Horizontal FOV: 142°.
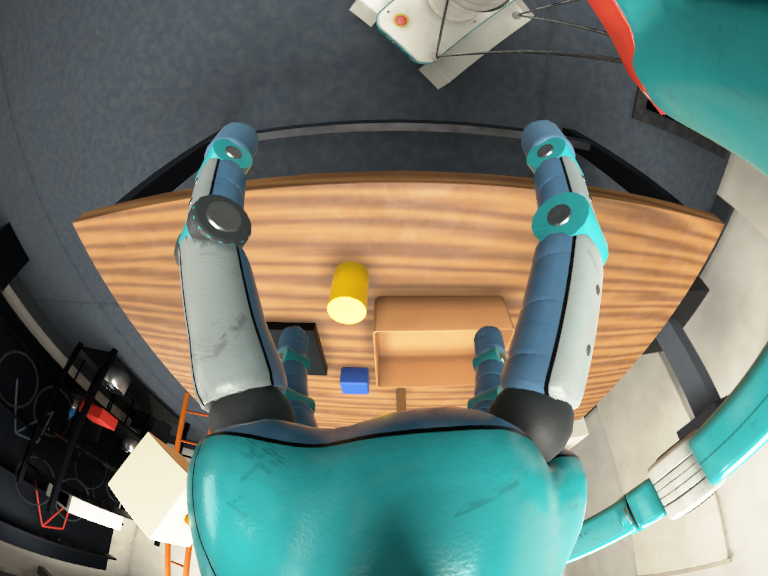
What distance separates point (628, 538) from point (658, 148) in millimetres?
3233

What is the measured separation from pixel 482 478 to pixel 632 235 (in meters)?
0.68

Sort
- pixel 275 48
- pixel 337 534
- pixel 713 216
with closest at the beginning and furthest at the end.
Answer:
pixel 337 534 → pixel 713 216 → pixel 275 48

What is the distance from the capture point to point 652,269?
0.53m

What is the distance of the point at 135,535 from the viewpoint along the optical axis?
2.70 m

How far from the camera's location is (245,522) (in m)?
0.03

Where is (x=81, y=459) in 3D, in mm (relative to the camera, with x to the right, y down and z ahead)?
(-3878, 2198, 2154)

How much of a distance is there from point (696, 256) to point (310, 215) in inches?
35.92

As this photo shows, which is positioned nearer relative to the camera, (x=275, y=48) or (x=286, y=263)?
(x=286, y=263)

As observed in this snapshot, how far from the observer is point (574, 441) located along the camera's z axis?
178.5 cm

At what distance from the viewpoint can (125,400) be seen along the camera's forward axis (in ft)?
11.06

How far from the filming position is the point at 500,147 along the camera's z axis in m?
1.18

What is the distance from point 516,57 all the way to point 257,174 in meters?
1.22

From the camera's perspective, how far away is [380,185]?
1.465 feet

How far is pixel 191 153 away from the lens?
0.84 meters

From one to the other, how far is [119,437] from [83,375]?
3.500 feet

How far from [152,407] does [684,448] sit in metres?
4.84

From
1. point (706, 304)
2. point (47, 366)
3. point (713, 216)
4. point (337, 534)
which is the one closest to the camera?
point (337, 534)

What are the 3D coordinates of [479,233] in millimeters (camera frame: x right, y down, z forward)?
(160, -92, 499)

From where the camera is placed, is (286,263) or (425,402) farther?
(425,402)

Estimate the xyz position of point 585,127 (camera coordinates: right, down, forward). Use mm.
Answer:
(907, -723, 1061)

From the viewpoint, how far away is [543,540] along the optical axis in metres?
0.03

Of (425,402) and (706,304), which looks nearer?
(425,402)
